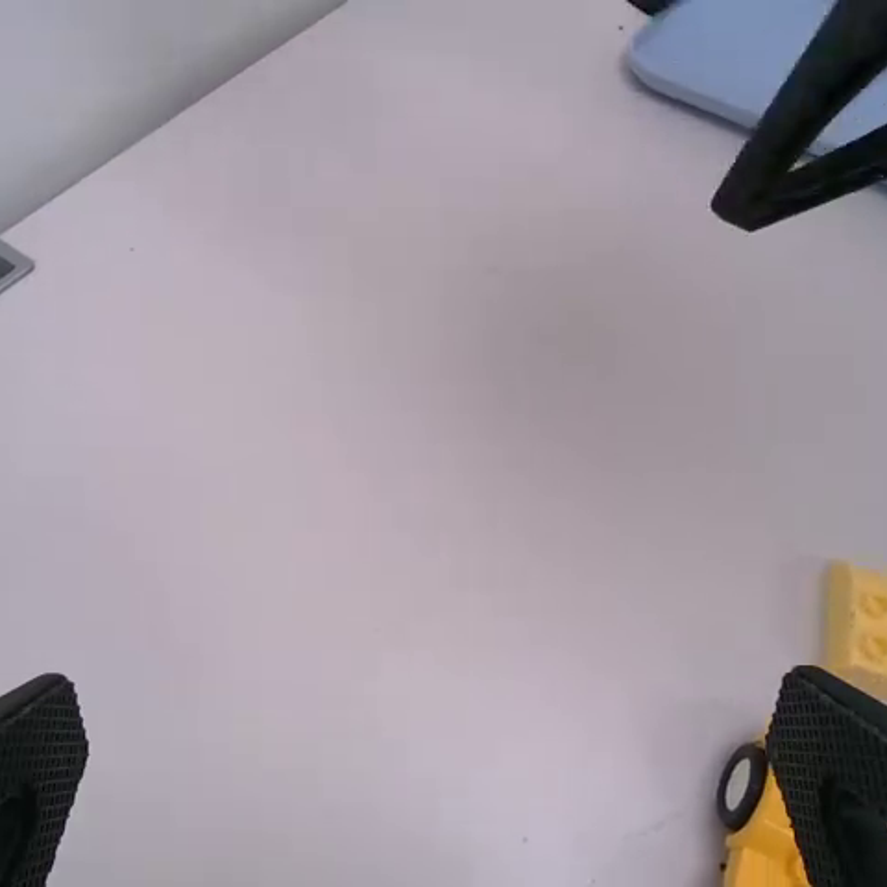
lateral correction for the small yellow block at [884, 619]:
right
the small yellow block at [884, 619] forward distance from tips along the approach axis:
129mm
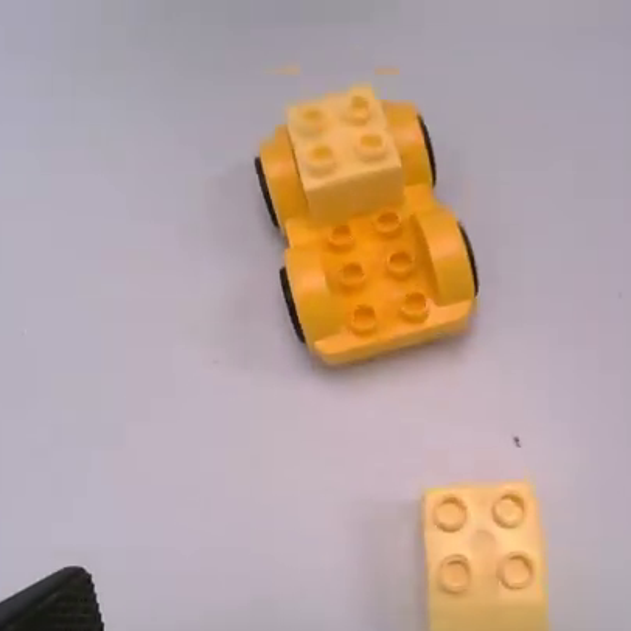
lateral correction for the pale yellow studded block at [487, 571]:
right
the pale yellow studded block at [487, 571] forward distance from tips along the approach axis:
51mm
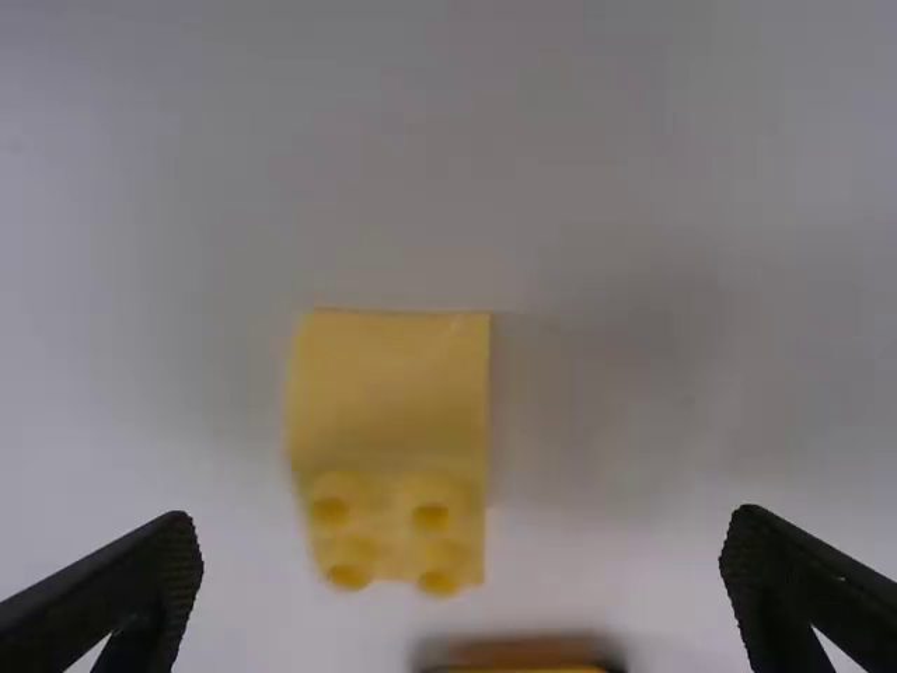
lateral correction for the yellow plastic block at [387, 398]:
left
